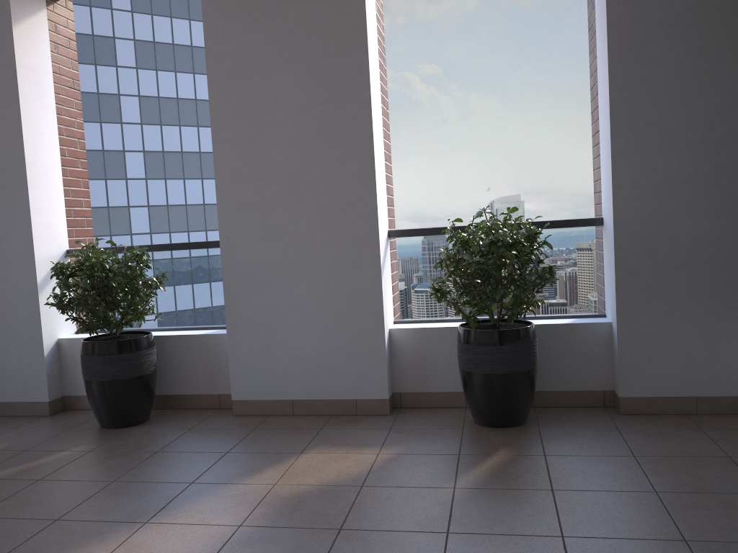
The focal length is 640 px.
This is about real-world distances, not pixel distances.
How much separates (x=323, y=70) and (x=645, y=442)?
265 cm

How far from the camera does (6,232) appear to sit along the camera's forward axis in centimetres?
422

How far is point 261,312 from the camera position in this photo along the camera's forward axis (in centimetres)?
392

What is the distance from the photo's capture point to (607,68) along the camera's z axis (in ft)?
11.4

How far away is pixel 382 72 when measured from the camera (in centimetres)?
413

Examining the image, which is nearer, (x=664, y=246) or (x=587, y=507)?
(x=587, y=507)

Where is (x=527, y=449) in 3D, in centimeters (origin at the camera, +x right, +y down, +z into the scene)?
(77, 84, 311)

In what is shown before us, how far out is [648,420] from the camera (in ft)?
11.3

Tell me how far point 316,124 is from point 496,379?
1.79m

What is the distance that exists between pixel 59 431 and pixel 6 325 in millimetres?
900

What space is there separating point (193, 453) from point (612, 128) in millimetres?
2824

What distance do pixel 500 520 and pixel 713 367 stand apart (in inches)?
70.3

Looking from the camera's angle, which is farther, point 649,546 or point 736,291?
point 736,291

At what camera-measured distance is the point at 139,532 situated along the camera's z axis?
2.47m

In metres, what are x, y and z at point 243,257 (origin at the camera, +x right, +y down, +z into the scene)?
(-0.77, -0.12, 3.92)

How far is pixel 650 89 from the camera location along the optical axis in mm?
3400

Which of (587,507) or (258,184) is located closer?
(587,507)

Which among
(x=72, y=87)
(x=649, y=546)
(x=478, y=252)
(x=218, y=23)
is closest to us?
(x=649, y=546)

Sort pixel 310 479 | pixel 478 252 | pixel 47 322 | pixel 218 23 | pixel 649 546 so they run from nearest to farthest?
1. pixel 649 546
2. pixel 310 479
3. pixel 478 252
4. pixel 218 23
5. pixel 47 322

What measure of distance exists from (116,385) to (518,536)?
256 centimetres

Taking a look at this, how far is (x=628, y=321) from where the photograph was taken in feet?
11.5

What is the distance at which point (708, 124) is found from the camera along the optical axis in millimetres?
3361

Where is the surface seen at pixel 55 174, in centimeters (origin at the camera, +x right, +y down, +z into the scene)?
(-217, -71, 443)
